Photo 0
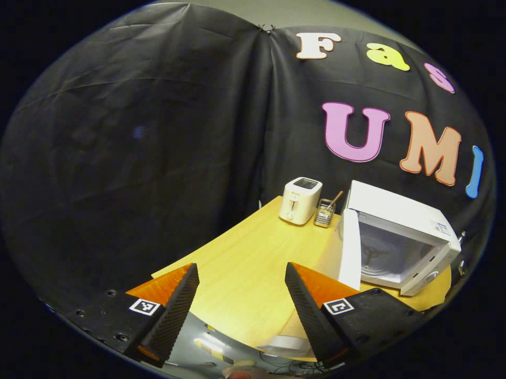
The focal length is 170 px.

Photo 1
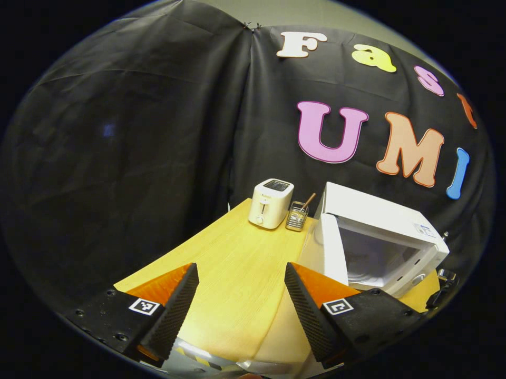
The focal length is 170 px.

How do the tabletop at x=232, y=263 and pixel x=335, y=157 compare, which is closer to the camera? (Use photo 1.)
The tabletop at x=232, y=263.
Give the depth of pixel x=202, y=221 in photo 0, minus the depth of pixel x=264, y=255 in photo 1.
19.0 centimetres.
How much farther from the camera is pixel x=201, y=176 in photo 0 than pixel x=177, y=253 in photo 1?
20.2 centimetres.
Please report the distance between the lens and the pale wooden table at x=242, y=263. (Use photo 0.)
Approximately 41.6 centimetres.
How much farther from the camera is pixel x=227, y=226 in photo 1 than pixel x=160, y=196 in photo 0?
8.4 centimetres.
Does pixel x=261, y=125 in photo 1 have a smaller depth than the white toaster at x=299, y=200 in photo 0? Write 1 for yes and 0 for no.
0
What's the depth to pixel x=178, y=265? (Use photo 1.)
Approximately 35.0 centimetres.
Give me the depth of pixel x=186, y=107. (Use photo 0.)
Approximately 47.2 centimetres.
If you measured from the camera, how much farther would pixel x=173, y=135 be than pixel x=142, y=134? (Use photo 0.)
Approximately 8.0 centimetres.
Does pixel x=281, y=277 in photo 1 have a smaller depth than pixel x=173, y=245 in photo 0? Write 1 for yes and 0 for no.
1
